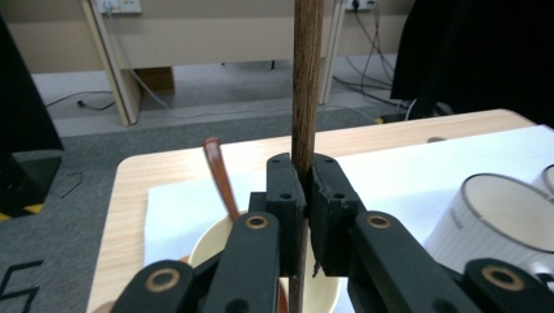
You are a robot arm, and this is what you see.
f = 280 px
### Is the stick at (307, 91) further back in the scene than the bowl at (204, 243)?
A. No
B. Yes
A

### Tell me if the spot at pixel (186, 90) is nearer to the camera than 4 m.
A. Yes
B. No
A

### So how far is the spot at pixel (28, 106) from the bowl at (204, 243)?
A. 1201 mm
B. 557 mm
A

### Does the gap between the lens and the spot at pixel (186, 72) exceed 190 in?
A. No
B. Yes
A

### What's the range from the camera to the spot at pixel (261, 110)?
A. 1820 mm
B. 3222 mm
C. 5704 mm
A

